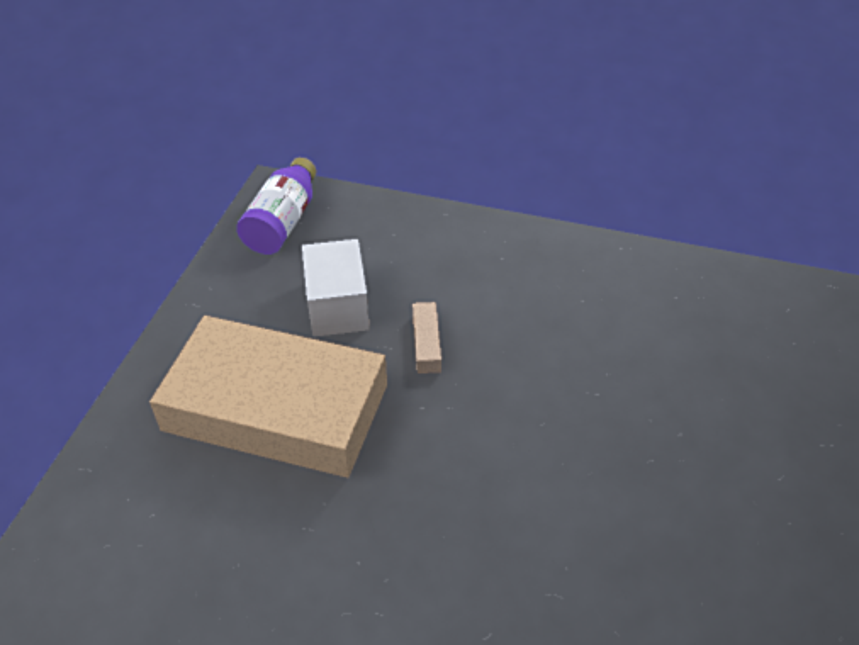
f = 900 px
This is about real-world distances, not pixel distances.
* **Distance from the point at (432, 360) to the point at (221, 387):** 196 mm
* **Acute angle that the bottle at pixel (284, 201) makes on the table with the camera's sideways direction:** 72 deg
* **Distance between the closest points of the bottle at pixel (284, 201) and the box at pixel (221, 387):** 136 mm
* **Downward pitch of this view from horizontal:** 47 deg
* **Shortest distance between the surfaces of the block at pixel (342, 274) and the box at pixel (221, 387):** 38 mm
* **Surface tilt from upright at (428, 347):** 90 deg
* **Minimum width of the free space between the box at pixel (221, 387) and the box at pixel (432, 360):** 32 mm
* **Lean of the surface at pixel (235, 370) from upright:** 90 deg
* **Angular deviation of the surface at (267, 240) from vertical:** 0 deg
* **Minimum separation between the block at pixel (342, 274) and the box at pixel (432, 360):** 45 mm
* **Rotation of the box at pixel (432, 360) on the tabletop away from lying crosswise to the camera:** 86 deg
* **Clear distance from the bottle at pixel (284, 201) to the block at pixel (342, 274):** 47 mm
